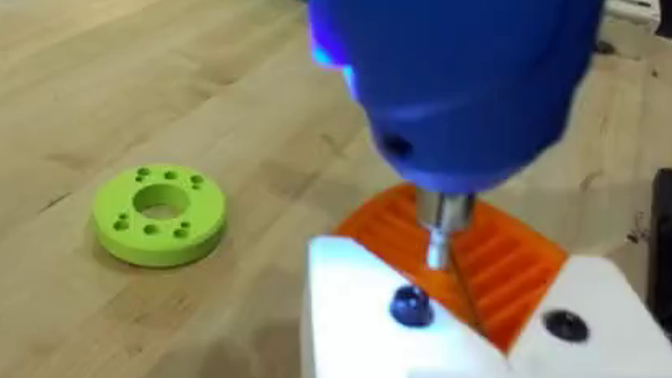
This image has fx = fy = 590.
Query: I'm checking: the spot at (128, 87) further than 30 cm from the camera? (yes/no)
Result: yes
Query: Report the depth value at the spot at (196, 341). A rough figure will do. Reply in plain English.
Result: Looking through the camera, the spot at (196, 341) is about 33 cm away.
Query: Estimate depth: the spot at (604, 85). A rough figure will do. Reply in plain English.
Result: The range from the camera to the spot at (604, 85) is 66 cm.
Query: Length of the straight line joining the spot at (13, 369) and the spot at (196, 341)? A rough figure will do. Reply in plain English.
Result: The vector from the spot at (13, 369) to the spot at (196, 341) has a length of 9 cm.
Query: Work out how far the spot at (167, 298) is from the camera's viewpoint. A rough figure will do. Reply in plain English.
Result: The distance between the lens and the spot at (167, 298) is 35 cm.
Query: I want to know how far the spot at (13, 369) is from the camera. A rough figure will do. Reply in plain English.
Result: In camera coordinates, the spot at (13, 369) has a depth of 29 cm.
